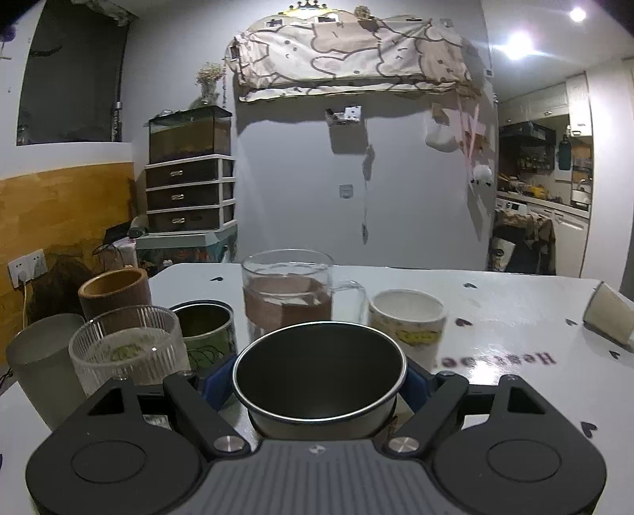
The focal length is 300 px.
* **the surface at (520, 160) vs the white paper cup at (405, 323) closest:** The white paper cup at (405, 323).
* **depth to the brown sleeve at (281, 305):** 21.9 centimetres.
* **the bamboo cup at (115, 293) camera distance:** 20.3 centimetres.
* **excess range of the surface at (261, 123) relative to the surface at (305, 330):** 91.8 centimetres.
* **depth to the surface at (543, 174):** 232.3 centimetres.
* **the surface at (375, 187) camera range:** 114.9 centimetres.
